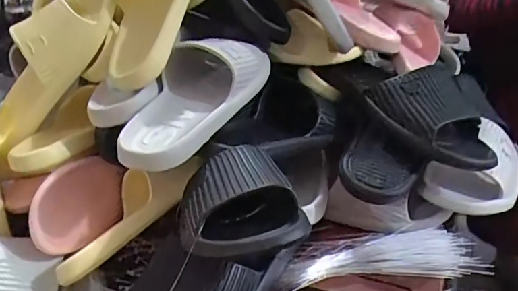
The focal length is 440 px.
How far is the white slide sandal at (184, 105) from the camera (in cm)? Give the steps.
Edges: (121, 164), (243, 42)
Actual size ≈ 19.8 cm
Size in the image = √((243 - 121)² + (164 - 42)²) = 173 px
Depth = focal length · actual size / size in the image = 440 · 19.8 / 173 = 50.4 cm
